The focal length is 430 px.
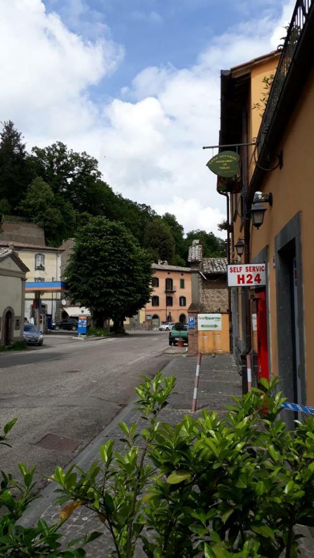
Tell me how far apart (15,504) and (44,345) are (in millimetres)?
30410

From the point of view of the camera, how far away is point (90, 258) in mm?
40094

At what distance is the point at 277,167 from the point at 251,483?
5283 millimetres

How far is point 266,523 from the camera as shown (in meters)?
1.57

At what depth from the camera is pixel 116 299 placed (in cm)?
3981

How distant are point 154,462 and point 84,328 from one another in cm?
3690

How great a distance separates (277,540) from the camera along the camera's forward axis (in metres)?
1.60

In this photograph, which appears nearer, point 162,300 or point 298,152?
point 298,152

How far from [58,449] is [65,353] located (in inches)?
650

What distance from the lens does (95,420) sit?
8.11 meters

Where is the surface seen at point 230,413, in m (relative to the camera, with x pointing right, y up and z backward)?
(0.35, -0.64, -2.03)

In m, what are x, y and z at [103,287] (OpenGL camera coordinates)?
(-4.89, -0.77, -39.44)

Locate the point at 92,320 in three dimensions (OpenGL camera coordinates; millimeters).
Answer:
(-6764, -4369, -44625)

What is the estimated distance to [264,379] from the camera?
2.30m

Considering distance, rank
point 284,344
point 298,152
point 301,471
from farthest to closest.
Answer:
point 284,344 > point 298,152 > point 301,471

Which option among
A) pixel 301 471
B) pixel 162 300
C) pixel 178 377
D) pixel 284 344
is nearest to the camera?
pixel 301 471

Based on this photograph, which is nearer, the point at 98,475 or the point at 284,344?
the point at 98,475

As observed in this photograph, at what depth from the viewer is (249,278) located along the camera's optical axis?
7797 millimetres

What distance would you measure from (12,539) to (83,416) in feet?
23.8

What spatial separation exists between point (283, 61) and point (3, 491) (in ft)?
18.3

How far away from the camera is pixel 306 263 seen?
4.44 m

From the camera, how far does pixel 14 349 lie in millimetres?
26094

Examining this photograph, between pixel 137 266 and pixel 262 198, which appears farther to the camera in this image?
pixel 137 266
